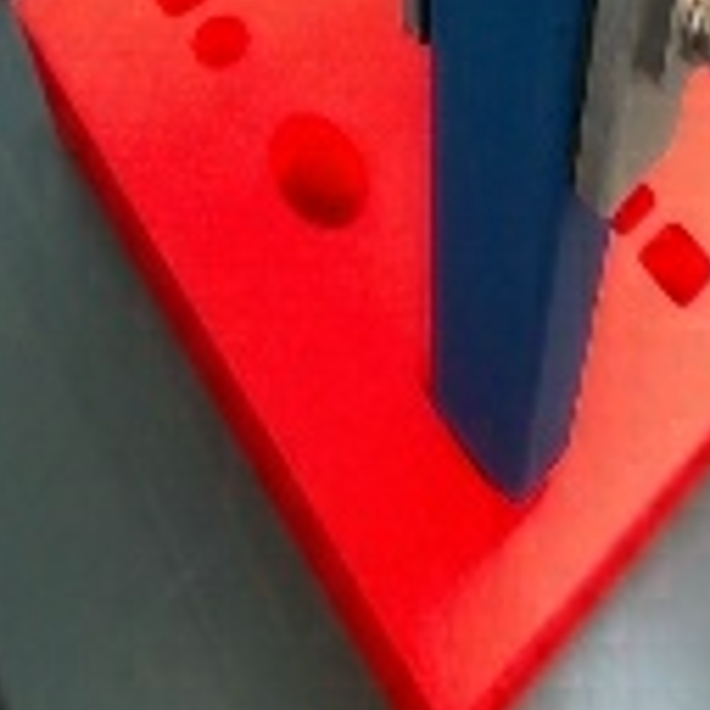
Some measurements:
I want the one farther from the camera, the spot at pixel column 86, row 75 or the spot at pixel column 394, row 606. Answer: That's the spot at pixel column 86, row 75.
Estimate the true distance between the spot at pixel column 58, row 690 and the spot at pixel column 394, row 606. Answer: Roughly 10.4 cm.
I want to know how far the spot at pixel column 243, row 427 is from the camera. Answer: Looks like 27.0 cm.
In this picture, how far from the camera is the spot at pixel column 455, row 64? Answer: Its depth is about 14.4 cm.
